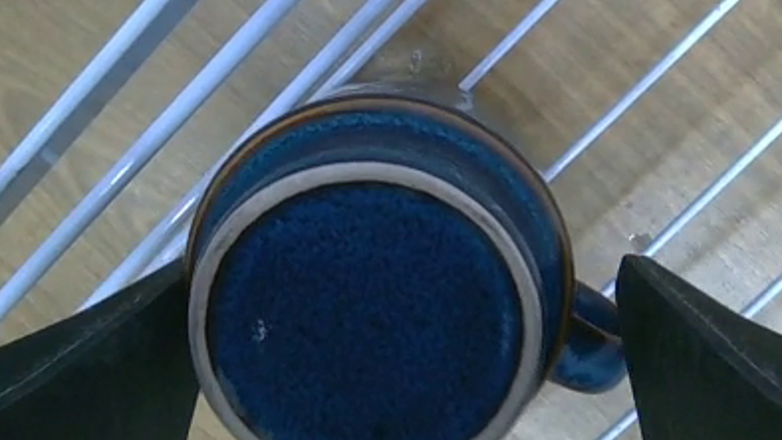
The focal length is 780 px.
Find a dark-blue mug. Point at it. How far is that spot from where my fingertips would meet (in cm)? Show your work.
Where the fingertips would meet: at (414, 278), depth ≈ 14.9 cm
Dark-blue mug: at (388, 298), depth ≈ 10.9 cm
Ahead = object depth − fingertip depth = 10.9 − 14.9 = -4.0 cm
Right of the fingertips ≈ -0.2 cm
Down from the fingertips ≈ -0.2 cm
Straight-line distance = √(ahead² + right² + down²) = √((-4.0)² + (-0.2)² + (-0.2)²) = 4.0 cm
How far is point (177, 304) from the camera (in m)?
0.130
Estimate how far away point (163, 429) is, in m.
0.125
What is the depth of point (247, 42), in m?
0.203
